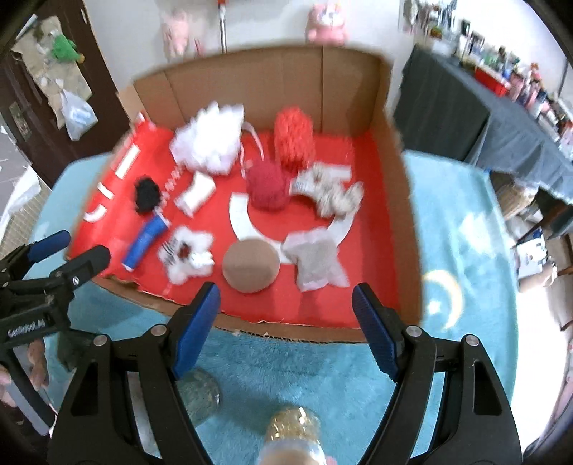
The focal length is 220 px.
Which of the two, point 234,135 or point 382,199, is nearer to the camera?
point 382,199

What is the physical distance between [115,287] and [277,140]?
243 mm

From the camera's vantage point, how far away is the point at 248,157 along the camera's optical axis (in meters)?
0.283

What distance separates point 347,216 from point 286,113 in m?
0.142

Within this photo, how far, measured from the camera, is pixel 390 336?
0.068 meters

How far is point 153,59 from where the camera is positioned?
2.791ft

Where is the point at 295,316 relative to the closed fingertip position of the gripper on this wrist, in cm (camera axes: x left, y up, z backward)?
(-0.9, -3.9, -5.1)

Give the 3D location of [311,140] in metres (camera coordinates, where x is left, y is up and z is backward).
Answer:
(-0.031, 0.101, -0.239)

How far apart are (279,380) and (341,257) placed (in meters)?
0.128

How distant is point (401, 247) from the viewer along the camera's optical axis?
15.7 centimetres

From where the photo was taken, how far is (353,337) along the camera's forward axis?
0.452ft

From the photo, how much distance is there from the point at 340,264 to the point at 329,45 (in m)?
0.237

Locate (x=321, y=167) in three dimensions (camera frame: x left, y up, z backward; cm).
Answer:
(-3.9, 6.5, -22.9)

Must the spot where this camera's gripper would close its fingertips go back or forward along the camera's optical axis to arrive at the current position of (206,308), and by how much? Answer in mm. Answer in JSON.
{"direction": "back", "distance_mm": 37}

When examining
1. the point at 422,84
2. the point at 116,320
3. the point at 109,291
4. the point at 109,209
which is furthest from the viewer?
the point at 422,84

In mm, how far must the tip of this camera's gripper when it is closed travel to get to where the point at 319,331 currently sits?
57

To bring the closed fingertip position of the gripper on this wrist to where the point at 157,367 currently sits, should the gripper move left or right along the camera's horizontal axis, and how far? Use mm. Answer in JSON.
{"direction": "left", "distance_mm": 42}

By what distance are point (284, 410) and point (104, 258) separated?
18.6cm

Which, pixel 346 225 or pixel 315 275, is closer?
pixel 315 275

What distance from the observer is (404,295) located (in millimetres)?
138

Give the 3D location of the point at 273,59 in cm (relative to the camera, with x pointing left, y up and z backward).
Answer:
(1.4, 19.8, -20.3)

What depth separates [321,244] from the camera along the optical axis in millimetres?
202

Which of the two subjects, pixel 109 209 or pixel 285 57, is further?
pixel 109 209

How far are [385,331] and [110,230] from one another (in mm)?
311

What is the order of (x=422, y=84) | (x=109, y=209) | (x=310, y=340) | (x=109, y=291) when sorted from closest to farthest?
(x=310, y=340)
(x=109, y=291)
(x=109, y=209)
(x=422, y=84)

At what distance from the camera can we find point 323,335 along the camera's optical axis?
14.6 centimetres

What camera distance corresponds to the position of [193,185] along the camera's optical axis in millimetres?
236
